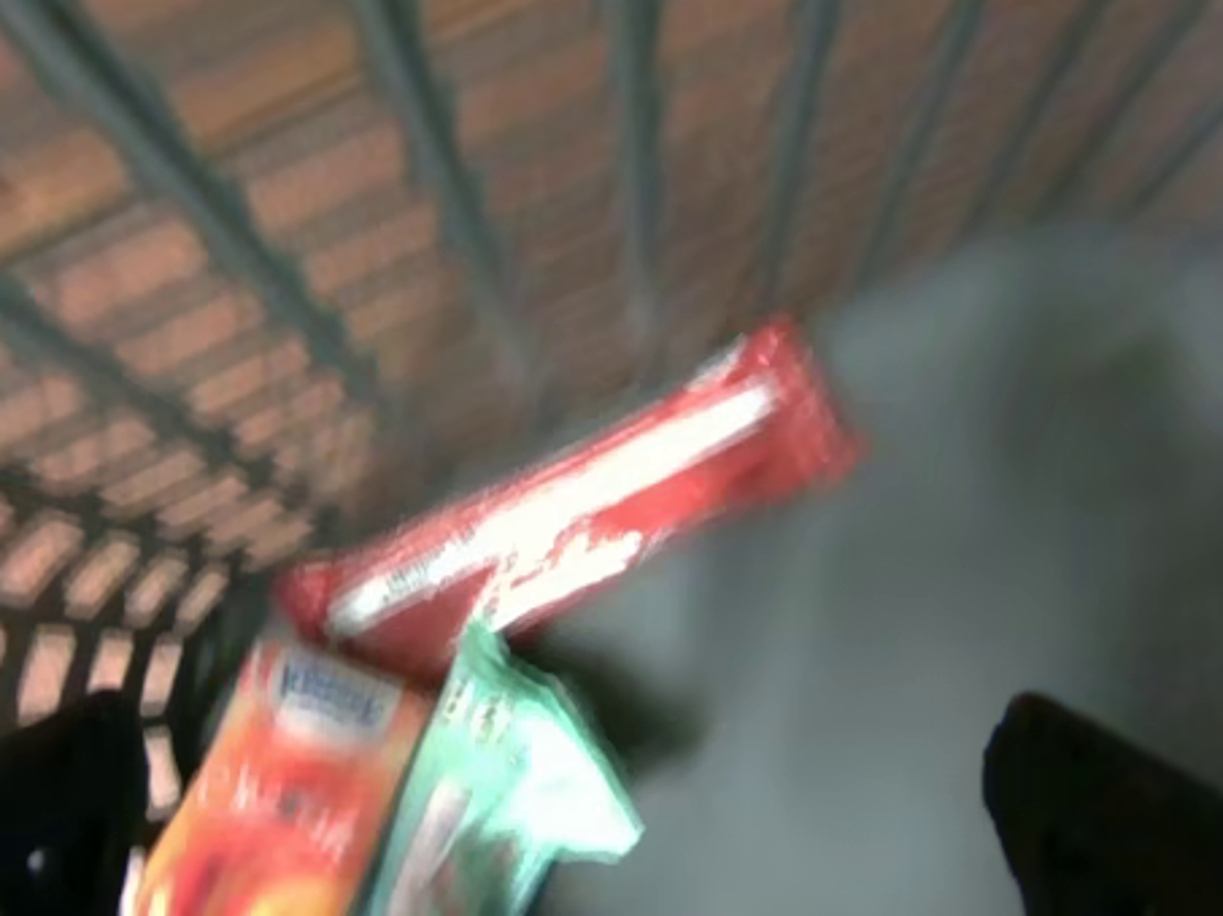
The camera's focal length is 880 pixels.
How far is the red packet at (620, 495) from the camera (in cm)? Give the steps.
Physical size ≈ 17.4 cm
Edges: (336, 642), (826, 389)
Apparent size = sqrt((826 - 336)^2 + (642 - 389)^2) = 551 px
Depth = focal length * physical size / apparent size = 880 * 17.4 / 551 = 27.8 cm
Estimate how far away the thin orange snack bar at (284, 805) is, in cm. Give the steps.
Physical size ≈ 5.0 cm
Edges: (200, 772), (376, 843)
Apparent size = sqrt((376 - 200)^2 + (843 - 772)^2) = 190 px
Depth = focal length * physical size / apparent size = 880 * 5.0 / 190 = 23.2 cm
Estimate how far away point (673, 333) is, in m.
0.250
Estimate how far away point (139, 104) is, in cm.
11.8
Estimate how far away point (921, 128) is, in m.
0.207
